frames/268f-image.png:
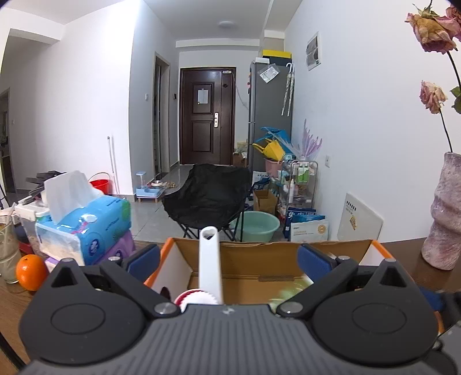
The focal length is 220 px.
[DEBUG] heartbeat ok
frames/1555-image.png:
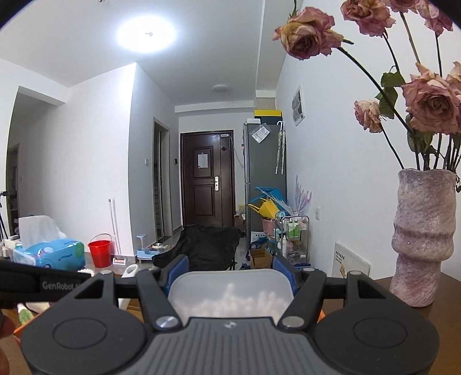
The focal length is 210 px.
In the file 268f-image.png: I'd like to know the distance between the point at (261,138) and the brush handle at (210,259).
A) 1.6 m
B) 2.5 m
B) 2.5 m
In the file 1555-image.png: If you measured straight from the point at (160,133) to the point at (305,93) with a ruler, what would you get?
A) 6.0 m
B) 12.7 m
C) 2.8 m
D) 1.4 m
C) 2.8 m
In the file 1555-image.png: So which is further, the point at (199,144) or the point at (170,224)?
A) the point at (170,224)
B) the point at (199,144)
B) the point at (199,144)
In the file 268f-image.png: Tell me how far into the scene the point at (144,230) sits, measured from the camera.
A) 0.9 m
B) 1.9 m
B) 1.9 m
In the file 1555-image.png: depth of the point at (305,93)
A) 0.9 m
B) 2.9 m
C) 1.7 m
C) 1.7 m
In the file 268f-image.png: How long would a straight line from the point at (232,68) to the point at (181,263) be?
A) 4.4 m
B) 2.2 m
A) 4.4 m
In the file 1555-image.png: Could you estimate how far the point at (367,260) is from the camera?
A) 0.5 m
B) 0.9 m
B) 0.9 m
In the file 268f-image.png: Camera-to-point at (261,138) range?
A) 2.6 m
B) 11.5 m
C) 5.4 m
A) 2.6 m
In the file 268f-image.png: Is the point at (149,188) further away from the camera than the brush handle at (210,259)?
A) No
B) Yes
B) Yes
